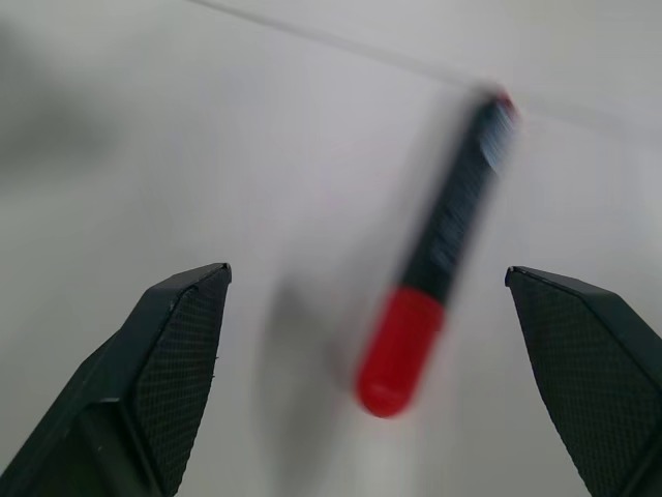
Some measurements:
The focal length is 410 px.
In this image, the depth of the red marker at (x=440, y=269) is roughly 122 mm.
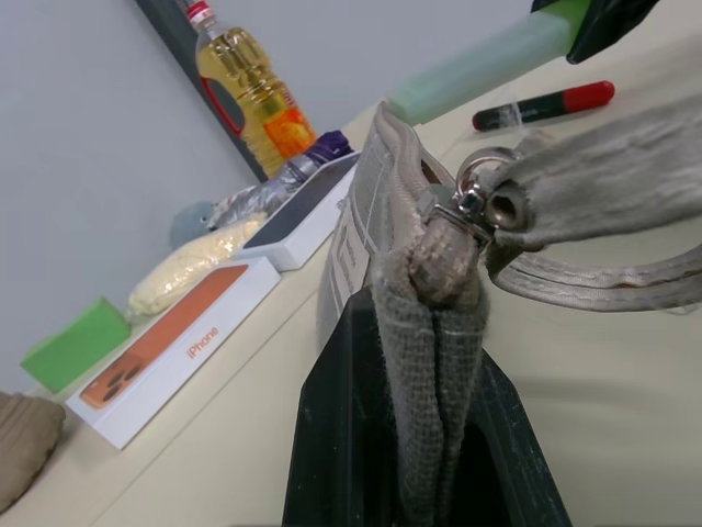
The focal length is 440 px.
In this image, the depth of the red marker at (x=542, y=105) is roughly 337 mm.
